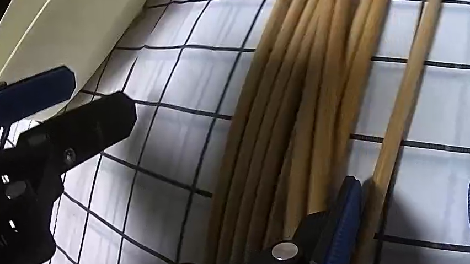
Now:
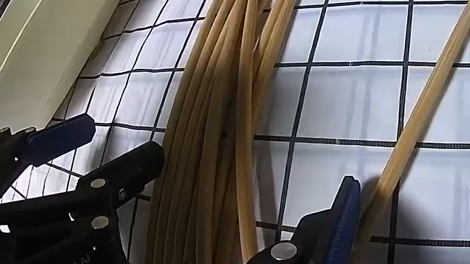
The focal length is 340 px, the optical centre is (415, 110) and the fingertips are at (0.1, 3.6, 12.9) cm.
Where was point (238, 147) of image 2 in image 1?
[318, 144]
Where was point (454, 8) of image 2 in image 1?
out of view
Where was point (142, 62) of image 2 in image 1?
[197, 37]
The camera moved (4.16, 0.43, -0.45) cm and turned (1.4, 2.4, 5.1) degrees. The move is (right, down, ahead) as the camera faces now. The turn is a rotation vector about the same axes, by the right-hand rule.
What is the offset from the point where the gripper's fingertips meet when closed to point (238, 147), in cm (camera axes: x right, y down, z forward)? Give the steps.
Same point in image 1: (318, 144)
Lens distortion: too large to triangulate
Estimated depth ≈ 13.6 cm
Right of the camera ≈ -7.9 cm
Down from the camera ≈ 1.6 cm
From the fingertips = (right, down, depth) - fingertips = (-7.9, 1.6, 13.6) - (0.1, 3.6, 12.9) = (-8.0, -2.0, 0.7) cm
Is that point where the fingertips would close? no
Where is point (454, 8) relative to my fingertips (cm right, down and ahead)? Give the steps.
Same point in image 1: out of view, so can't triangulate
Estimated depth ≈ 16.7 cm
Right of the camera ≈ 2.0 cm
Down from the camera ≈ -5.2 cm
From the fingertips = (right, down, depth) - fingertips = (2.0, -5.2, 16.7) - (0.1, 3.6, 12.9) = (1.9, -8.8, 3.8) cm
Is that point where the fingertips would close? no
